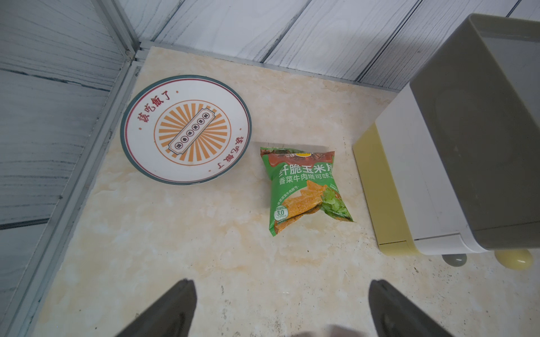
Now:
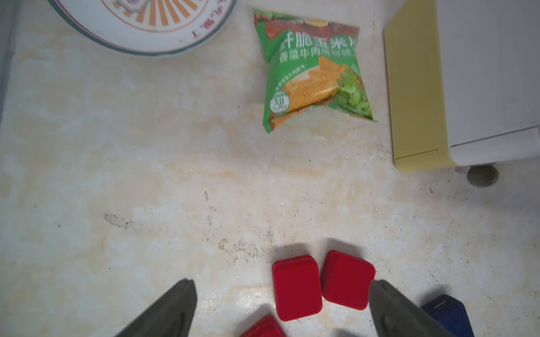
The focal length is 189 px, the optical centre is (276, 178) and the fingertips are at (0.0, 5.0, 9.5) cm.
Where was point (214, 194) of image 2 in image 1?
[229, 287]
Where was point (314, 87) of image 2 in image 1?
[305, 202]
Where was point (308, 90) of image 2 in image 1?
[301, 204]
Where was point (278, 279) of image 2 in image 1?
out of view
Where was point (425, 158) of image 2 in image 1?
[400, 247]
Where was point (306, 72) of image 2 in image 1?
[298, 191]
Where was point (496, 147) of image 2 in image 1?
[441, 244]
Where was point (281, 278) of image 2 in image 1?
out of view
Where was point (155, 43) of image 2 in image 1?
[192, 174]
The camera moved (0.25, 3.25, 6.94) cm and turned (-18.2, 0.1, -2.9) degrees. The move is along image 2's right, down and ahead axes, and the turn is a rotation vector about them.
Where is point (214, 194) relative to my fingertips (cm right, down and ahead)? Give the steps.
Match in image 1: (229, 287)
Lens distortion: small, but non-square pixels can throw off triangulation
Depth ≈ 22.0 cm
Right of the camera ≈ -7.2 cm
Down from the camera ≈ 1.7 cm
From the fingertips = (right, down, depth) - fingertips = (-7.2, 1.7, 22.0) - (0.0, 5.0, 9.5) = (-7.2, -3.3, 12.5) cm
Is that point where the fingertips would close? no
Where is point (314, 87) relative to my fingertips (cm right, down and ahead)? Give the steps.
Match in image 1: (305, 202)
Lens distortion: small, but non-square pixels can throw off triangulation
Depth ≈ 18.9 cm
Right of the camera ≈ 3.8 cm
Down from the camera ≈ -8.5 cm
From the fingertips = (right, down, depth) - fingertips = (3.8, -8.5, 18.9) - (0.0, 5.0, 9.5) = (3.8, -13.5, 9.4) cm
Is that point where the fingertips would close? no
